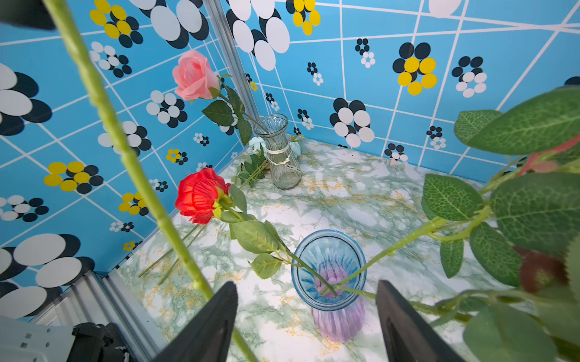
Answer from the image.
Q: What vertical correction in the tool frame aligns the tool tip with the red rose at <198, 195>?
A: It's 54 mm down in the gripper's frame.
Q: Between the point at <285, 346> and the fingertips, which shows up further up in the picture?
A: The fingertips are further up in the picture.
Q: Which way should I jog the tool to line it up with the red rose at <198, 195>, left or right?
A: Easy: left.
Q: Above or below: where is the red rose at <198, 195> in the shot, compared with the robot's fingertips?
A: In the shot, the red rose at <198, 195> is above the robot's fingertips.
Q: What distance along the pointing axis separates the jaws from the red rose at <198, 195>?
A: Looks like 169 mm.
